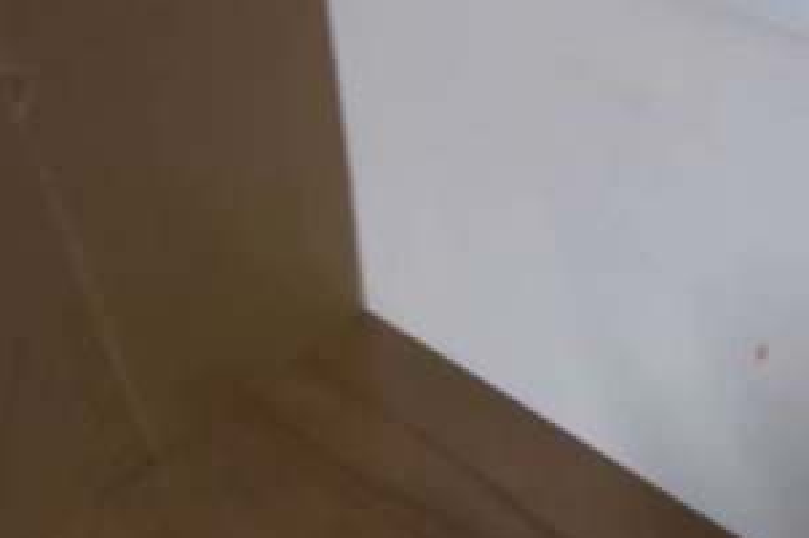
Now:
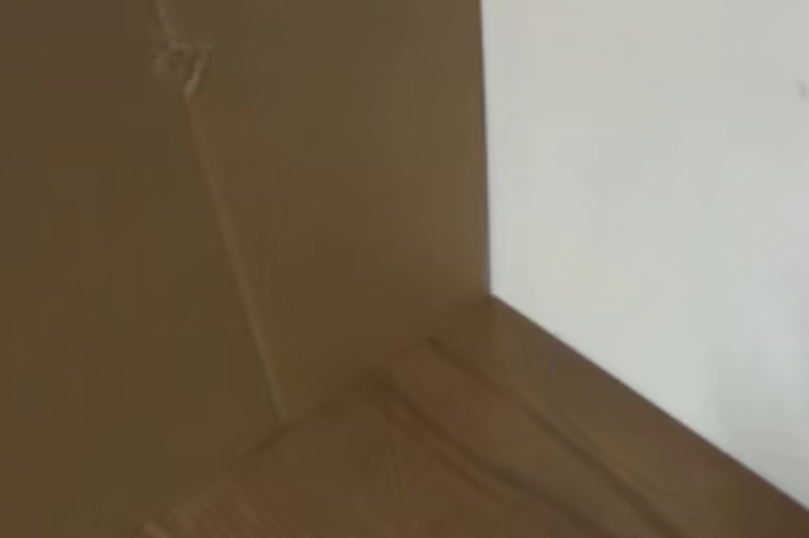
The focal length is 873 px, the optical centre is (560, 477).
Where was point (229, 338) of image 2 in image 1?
[85, 366]
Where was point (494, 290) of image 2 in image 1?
[366, 305]
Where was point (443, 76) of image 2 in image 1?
[295, 92]
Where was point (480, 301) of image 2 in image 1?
[353, 317]
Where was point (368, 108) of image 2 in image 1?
[218, 126]
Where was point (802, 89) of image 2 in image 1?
[641, 99]
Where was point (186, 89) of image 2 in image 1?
[16, 112]
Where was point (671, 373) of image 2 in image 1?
[545, 378]
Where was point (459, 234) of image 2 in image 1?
[326, 249]
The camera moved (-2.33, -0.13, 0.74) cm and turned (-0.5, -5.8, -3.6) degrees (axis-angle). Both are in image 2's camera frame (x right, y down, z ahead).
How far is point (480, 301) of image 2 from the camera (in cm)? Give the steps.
Same point in image 1: (353, 317)
Lens distortion: small
With the camera's turn undone = (353, 317) rotated by (0.5, 5.8, 3.6) degrees = (455, 302)
Parallax in x = 455 − 480 = -25 px
Pixels from centre = 455 − 560 = -105 px
Depth = (focal length × move right − pixels from centre × move ahead) ÷ parallax = (873 × (-2.33) − (-105) × 0.74) ÷ (-25) = (-2034.09 − (-77.7)) ÷ (-25) = -1956.39 ÷ (-25) = 78.3 cm
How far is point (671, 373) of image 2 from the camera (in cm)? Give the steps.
Same point in image 1: (545, 378)
Lens distortion: small
With the camera's turn undone = (545, 378) rotated by (0.5, 5.8, 3.6) degrees = (640, 372)
Parallax in x = 640 − 671 = -31 px
Pixels from centre = 640 − 560 = 80 px
Depth = (focal length × move right − pixels from centre × move ahead) ÷ parallax = (873 × (-2.33) − 80 × 0.74) ÷ (-31) = (-2034.09 − 59.2) ÷ (-31) = -2093.29 ÷ (-31) = 67.5 cm
